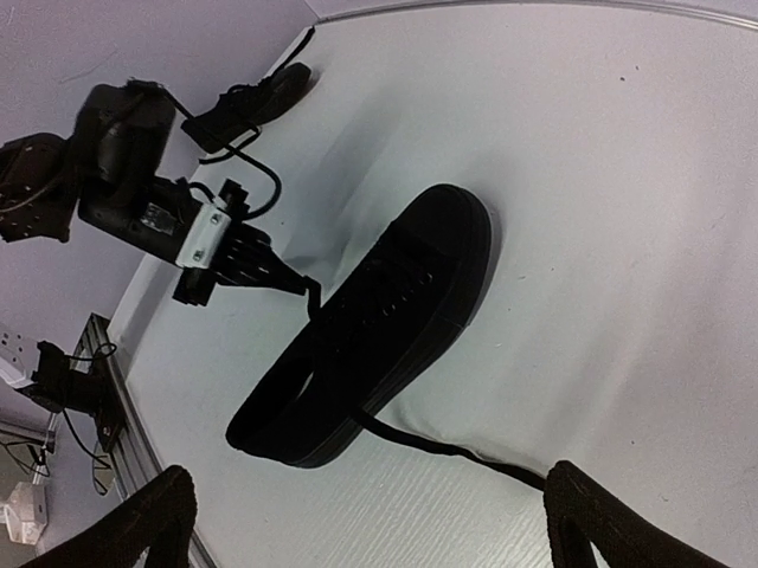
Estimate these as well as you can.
Prompt: Determine how far the end effector tips are from the shoe at [404, 307]. Give it in mm. Don't use digits.
Response: One hundred eighty-four millimetres.

